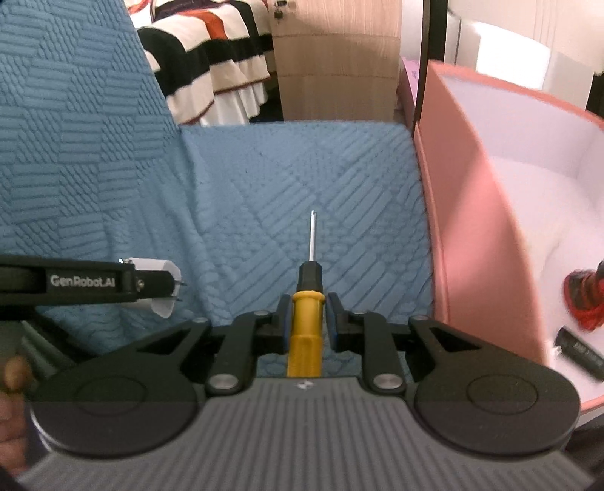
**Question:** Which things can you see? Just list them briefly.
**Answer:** Screwdriver, gripper, blue quilted cover, pink and white box, striped bedspread, GenRobot.AI device.

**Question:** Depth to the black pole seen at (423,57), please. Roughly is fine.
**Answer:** 28 cm.

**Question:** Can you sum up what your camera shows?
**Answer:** My gripper is holding a yellow and black screwdriver over a blue quilted cover, with a pink-edged box to the right.

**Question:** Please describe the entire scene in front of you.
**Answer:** A blue quilted cover fills much of the view, and a black gripper in the foreground holds a yellow-handled screwdriver pointing away from the camera. On the right is a pink and white box with a few items inside, and on the left is a black device labelled GenRobot.AI. A striped bedspread and a wooden panel are visible in the background.

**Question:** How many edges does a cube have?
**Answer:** A cube has twelve edges.

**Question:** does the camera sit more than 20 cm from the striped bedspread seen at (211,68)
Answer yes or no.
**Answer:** Yes.

